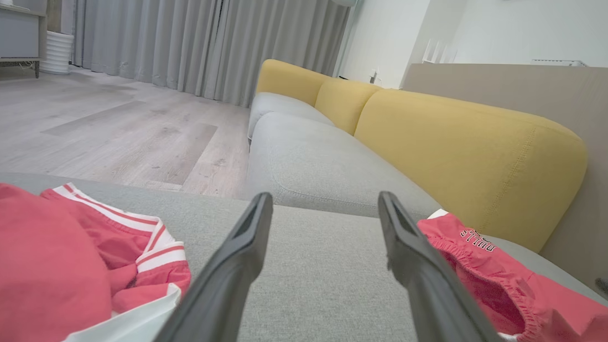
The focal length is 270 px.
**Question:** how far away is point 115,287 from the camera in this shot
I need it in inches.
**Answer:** 7.6in

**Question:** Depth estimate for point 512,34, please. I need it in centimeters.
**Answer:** 137.8cm

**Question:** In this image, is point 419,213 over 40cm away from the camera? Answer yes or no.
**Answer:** yes

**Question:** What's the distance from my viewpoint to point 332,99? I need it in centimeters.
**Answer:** 224.8cm

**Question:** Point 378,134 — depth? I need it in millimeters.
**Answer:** 1414mm

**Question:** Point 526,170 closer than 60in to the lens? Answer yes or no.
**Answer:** yes

